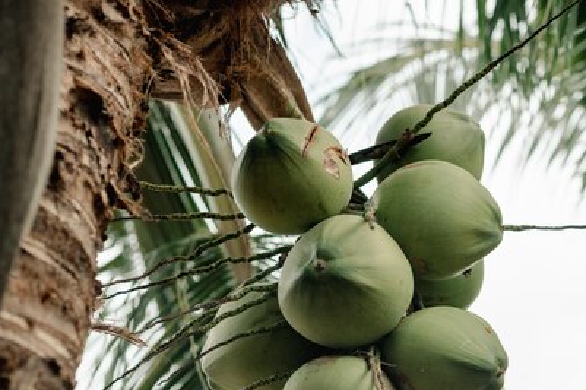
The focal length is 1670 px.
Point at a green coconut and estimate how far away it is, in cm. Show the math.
Location: (345, 284)
Endpoints: (285, 317), (401, 250)
Apparent span = sqrt((401 - 285)^2 + (317 - 250)^2) = 134 px
Real span ≈ 18.9 cm
Distance from the camera = focal length * real span / apparent span = 1670 * 18.9 / 134 = 235.5 cm
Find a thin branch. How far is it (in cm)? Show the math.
Location: (202, 270)
Endpoints: (104, 297), (293, 246)
Apparent span = sqrt((293 - 104)^2 + (297 - 246)^2) = 196 px
Real span ≈ 29.9 cm
Distance from the camera = focal length * real span / apparent span = 1670 * 29.9 / 196 = 254.8 cm
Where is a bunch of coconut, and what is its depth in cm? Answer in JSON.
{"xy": [364, 298], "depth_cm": 234.0}
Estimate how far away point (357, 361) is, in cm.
238.2
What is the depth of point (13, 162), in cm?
158.5
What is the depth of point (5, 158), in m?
1.584
